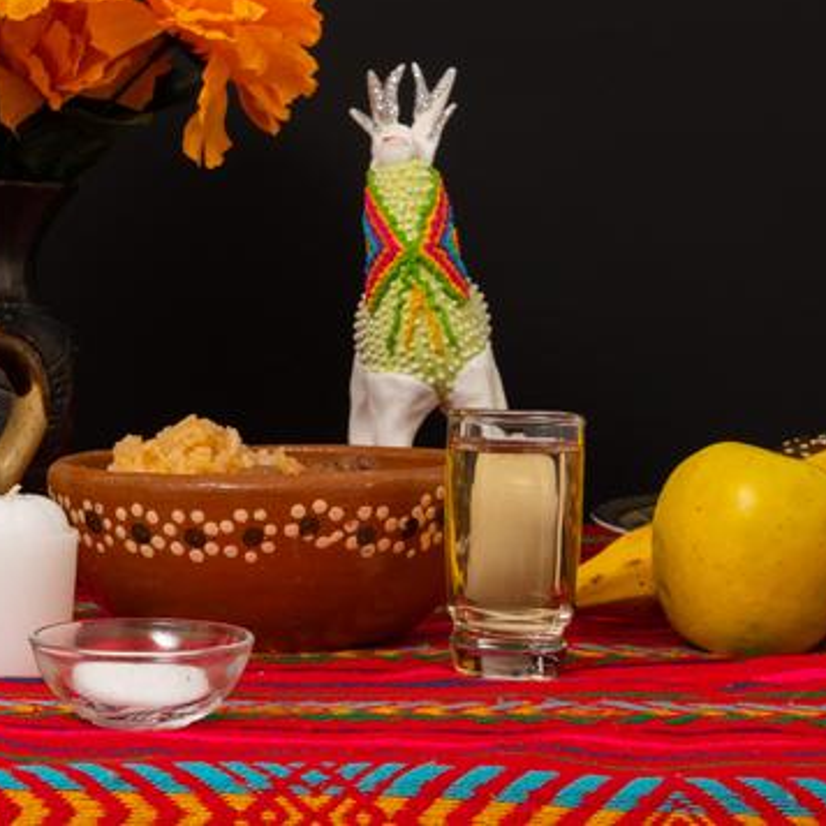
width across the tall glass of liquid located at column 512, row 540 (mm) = 50
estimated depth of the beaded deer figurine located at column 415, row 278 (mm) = 1307
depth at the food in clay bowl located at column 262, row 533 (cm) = 112.9
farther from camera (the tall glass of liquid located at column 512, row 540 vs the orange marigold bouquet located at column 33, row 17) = orange marigold bouquet
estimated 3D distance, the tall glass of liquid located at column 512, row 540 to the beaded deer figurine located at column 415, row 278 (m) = 0.223
